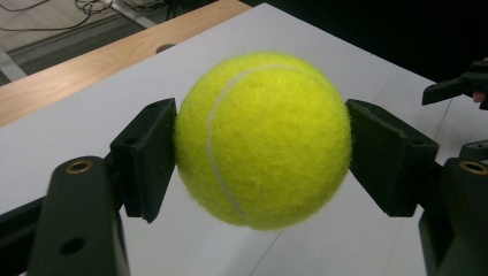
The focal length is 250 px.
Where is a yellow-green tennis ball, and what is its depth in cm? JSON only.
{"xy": [264, 138], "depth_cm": 8.0}
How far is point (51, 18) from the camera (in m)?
1.628
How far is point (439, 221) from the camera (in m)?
0.071
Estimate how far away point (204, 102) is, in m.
0.088
